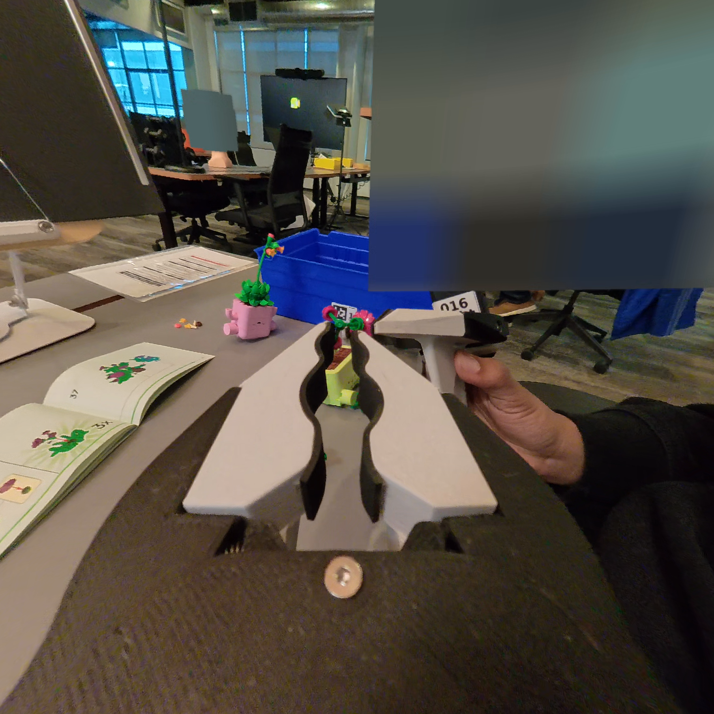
Question: How far does the camera sit from point (660, 310), in centimetres?
Answer: I'd estimate 148.3cm.

Question: Give me the depth of point (355, 492). Report lengths in centimetres.
Answer: Roughly 26.2cm.

Question: which is nearer, point (307, 244) or point (574, 648)
Answer: Point (574, 648) is closest.

Question: Would you say point (45, 623) lies more than 30cm from where the camera is? Write 1 for yes and 0 for no.
Answer: 0

Question: What's the range from the camera to point (679, 302), in centimetres?
Answer: 142.5cm or so.

